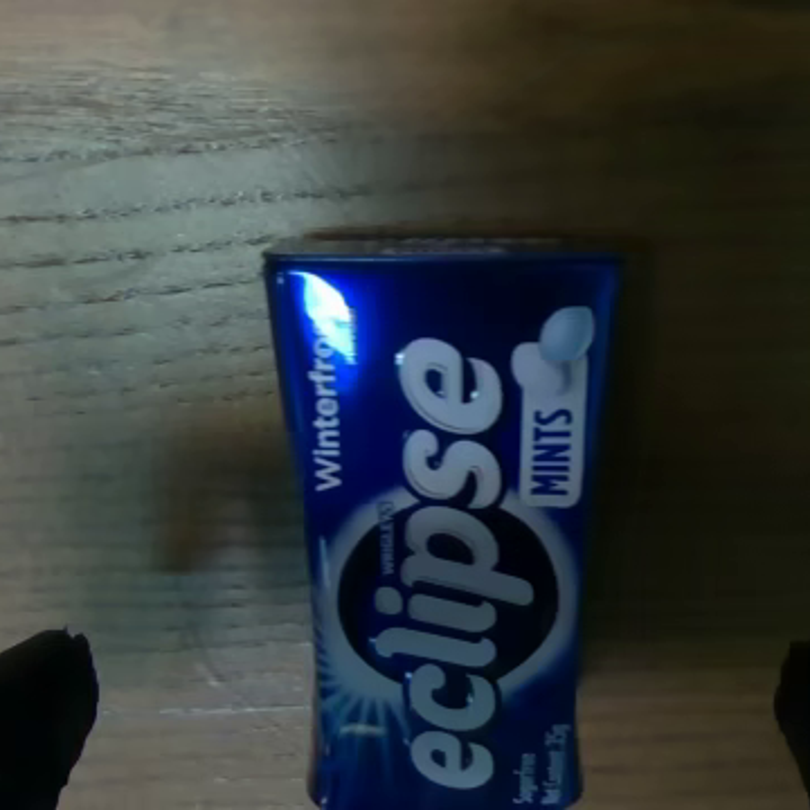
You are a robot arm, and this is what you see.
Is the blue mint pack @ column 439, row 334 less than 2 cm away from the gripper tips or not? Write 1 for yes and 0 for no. 0
